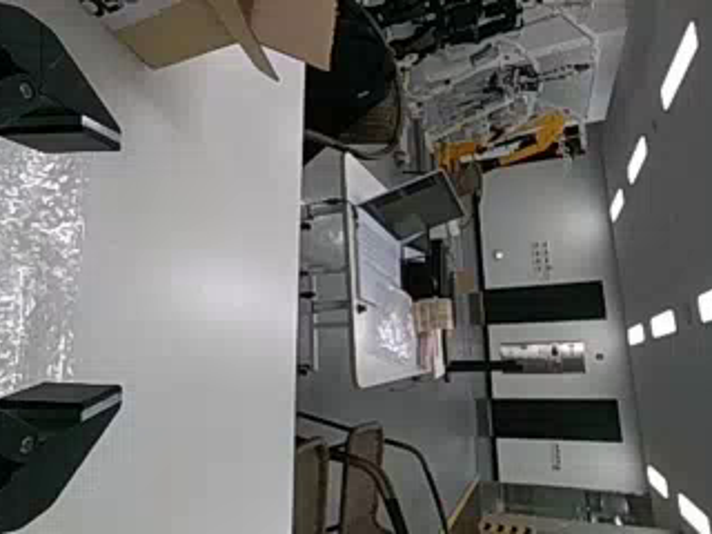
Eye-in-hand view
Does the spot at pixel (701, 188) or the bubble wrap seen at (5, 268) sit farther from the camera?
spot at pixel (701, 188)
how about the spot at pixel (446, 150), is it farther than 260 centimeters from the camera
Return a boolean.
true
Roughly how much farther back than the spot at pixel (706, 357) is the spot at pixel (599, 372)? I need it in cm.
286
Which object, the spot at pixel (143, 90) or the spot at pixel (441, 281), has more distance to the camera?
spot at pixel (441, 281)
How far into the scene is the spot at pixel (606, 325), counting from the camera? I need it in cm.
781
